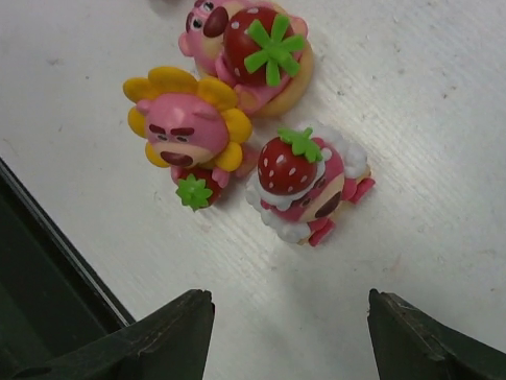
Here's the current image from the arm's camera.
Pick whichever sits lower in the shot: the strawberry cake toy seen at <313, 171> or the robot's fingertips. the robot's fingertips
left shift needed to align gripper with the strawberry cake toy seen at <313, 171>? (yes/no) no
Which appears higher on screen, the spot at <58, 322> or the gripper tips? the gripper tips
